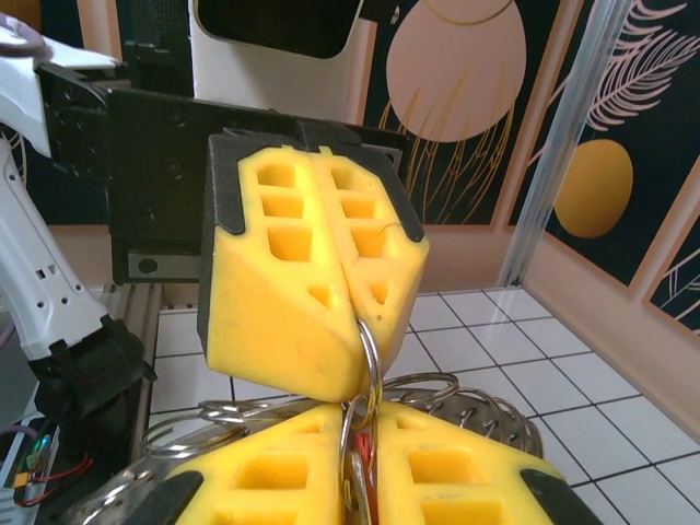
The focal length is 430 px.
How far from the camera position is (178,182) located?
0.426 feet

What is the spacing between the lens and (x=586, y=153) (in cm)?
78.7

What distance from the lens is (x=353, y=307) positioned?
0.09 metres

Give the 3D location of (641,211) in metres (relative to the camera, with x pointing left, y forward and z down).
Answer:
(-0.474, 0.695, -0.090)

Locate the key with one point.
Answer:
(363, 498)

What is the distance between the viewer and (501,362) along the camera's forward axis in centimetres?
68.4

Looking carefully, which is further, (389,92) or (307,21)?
(389,92)

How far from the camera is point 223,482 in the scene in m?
0.06

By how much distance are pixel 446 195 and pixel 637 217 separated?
31.7cm

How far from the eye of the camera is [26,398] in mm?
509

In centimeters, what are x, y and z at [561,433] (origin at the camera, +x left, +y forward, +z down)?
(-28.2, 57.0, 22.2)

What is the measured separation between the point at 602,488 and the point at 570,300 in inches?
16.18

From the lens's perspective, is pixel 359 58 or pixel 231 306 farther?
pixel 359 58

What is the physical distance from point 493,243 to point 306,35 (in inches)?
34.04

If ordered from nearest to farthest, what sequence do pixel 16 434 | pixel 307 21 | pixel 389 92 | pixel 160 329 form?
pixel 307 21 < pixel 16 434 < pixel 160 329 < pixel 389 92

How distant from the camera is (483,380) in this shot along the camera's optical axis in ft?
2.11

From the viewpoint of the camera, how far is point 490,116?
0.77 metres

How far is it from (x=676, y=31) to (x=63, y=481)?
97.1cm
